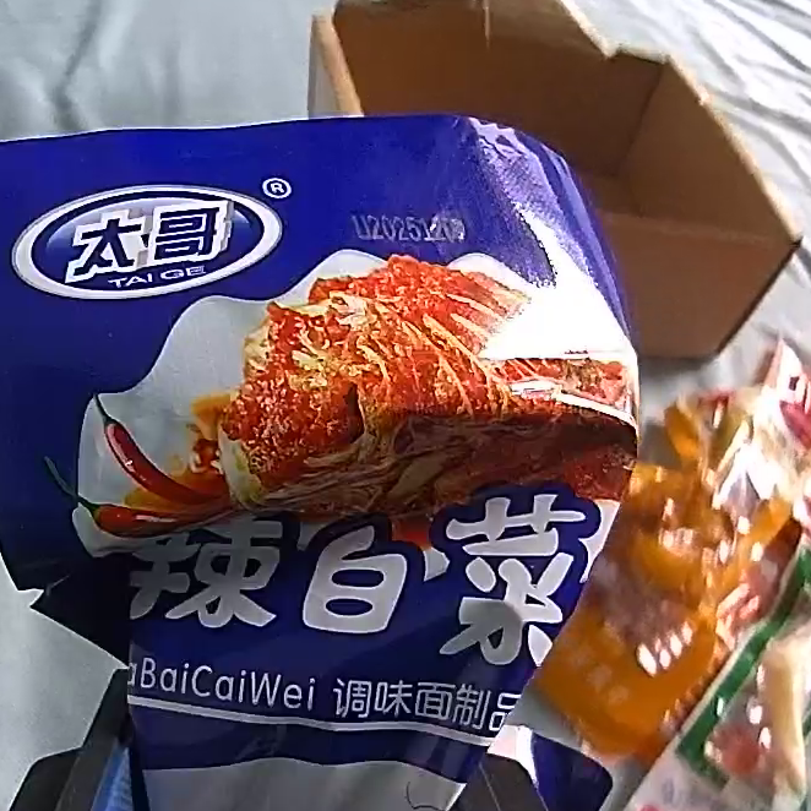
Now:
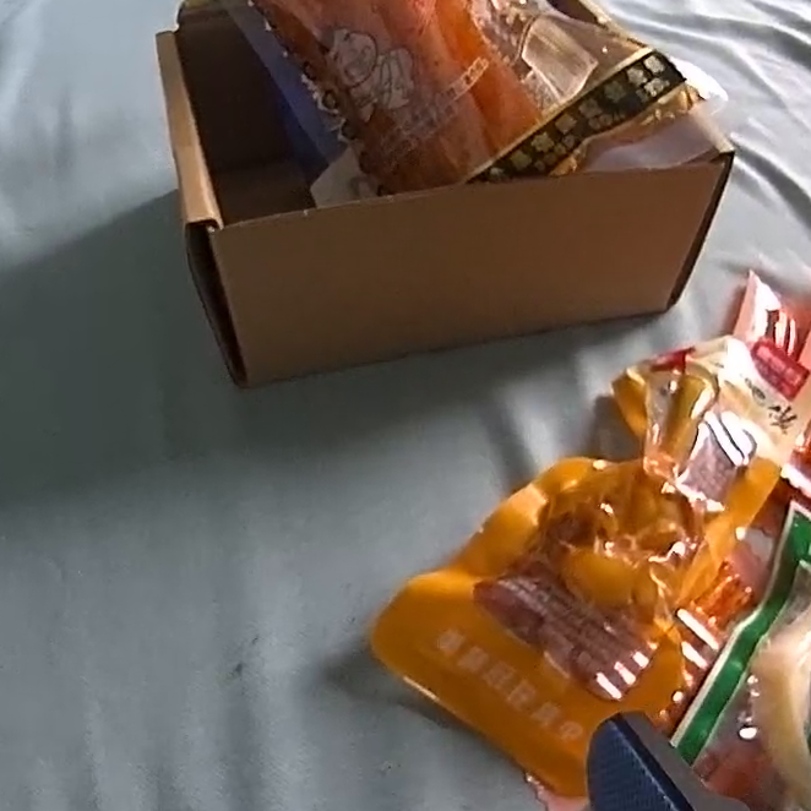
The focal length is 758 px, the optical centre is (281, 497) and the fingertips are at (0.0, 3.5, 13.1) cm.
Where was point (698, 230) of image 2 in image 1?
[755, 296]
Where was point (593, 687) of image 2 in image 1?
[638, 658]
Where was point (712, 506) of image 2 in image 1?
[742, 526]
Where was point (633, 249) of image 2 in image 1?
[691, 302]
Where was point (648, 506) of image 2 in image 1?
[701, 512]
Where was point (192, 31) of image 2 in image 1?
[348, 22]
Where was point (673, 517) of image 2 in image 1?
[718, 525]
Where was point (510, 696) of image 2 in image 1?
[571, 657]
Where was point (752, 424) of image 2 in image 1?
[776, 465]
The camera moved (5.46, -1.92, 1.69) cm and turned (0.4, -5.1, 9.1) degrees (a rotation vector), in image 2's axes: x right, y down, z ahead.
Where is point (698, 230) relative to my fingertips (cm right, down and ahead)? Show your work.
Same point in image 1: (755, 296)
Lens distortion: too large to triangulate
Depth by eye: about 22.2 cm
Right of the camera: about 14.5 cm
Down from the camera: about -9.2 cm
From the fingertips = (right, down, depth) - fingertips = (14.5, -9.2, 22.2) - (0.0, 3.5, 13.1) = (14.5, -12.7, 9.1) cm
Would closing now pinch that exact spot? no
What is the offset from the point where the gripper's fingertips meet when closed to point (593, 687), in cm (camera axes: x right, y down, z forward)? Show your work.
Same point in image 1: (638, 658)
Lens distortion: too large to triangulate
Depth by eye: about 18.5 cm
Right of the camera: about 8.3 cm
Down from the camera: about 5.1 cm
From the fingertips = (right, down, depth) - fingertips = (8.3, 5.1, 18.5) - (0.0, 3.5, 13.1) = (8.3, 1.6, 5.4) cm
Would closing now pinch that exact spot? no
